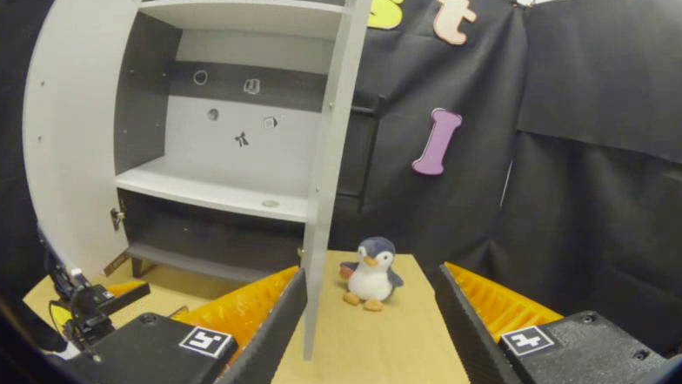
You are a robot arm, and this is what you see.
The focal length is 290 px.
Estimate the camera's range to the cabinet at pixel (224, 104). Tell me briefly.
About 27.5 inches from the camera.

How far from the cabinet at pixel (224, 104) is pixel (402, 90)? Tell me briefly.
Roughly 25.0 inches.

Depth of pixel (528, 319) from the viewer? Tell me briefly.
Depth: 3.1 inches.

Along the optical axis, what's the offset from pixel (398, 334) to pixel (400, 164)? Tell me briefly.
Depth difference is 15.5 inches.

From pixel (400, 164), how far is pixel (528, 319)? Tell me briefly.
Estimated: 39.5 inches.

Could you work out the distance between pixel (192, 185) and pixel (262, 7)? Tell me briefly.
It's about 18.7 inches.

